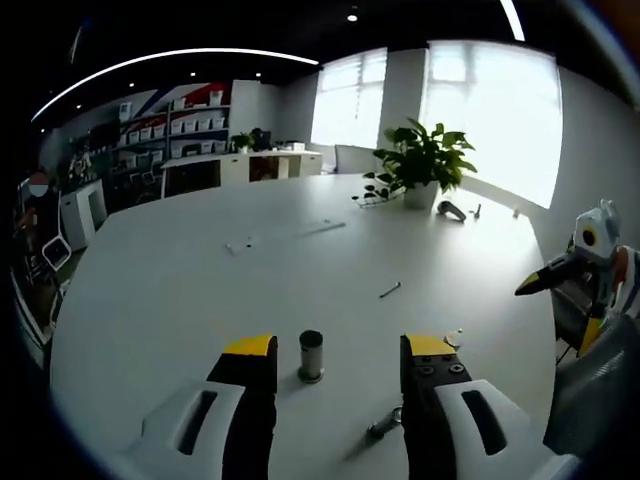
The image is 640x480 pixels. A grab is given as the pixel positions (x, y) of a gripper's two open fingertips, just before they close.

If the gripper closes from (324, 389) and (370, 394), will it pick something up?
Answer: No

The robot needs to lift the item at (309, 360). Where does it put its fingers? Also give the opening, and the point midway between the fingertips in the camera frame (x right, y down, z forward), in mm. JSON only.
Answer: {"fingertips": [[288, 356], [333, 359]], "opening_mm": 41, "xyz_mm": [-22, 103, 172]}

